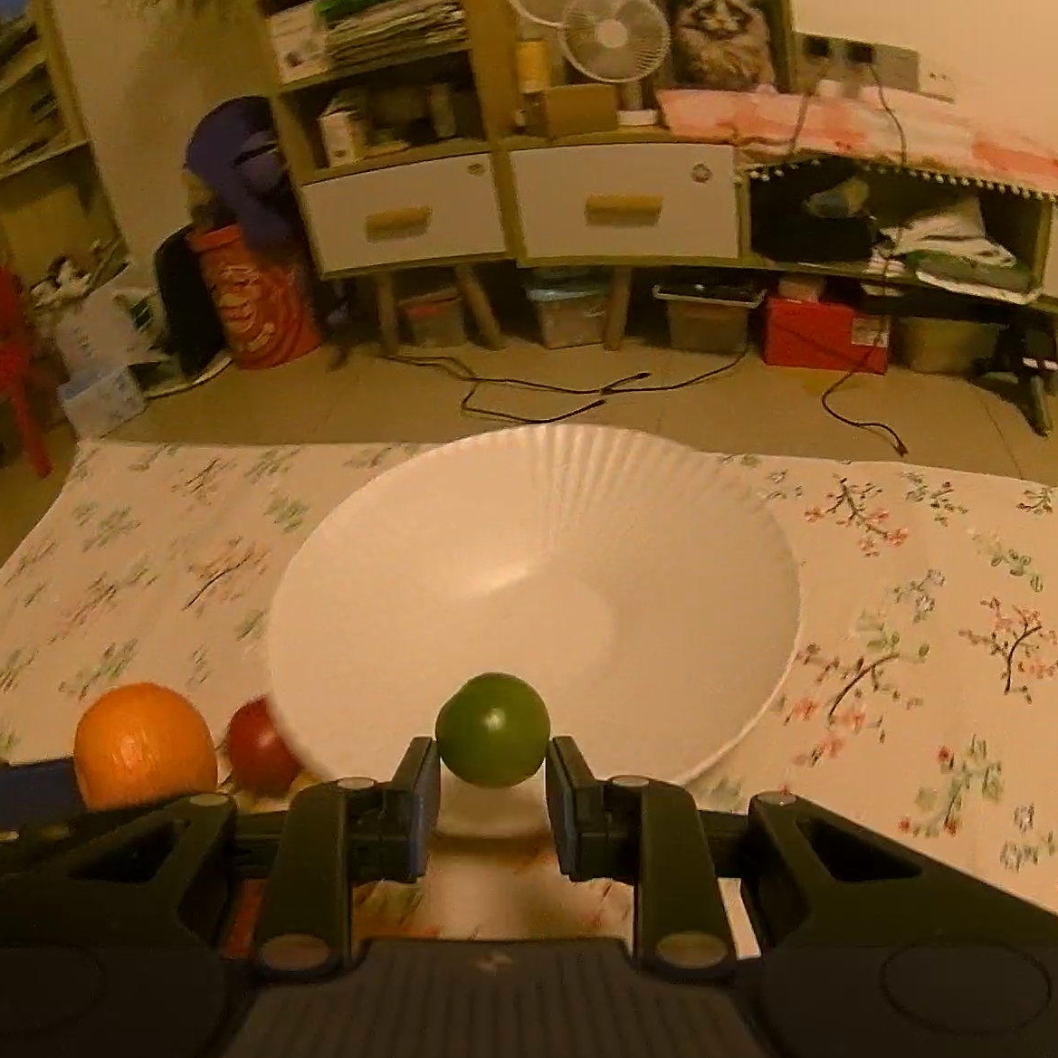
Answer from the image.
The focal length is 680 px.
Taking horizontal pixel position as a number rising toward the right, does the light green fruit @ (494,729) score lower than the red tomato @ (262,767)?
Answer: no
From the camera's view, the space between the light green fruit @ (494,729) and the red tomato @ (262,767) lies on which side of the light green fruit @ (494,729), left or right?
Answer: left
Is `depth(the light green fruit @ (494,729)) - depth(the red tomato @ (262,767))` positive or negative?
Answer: negative
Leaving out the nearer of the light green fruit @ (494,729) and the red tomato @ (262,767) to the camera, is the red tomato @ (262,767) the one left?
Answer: yes
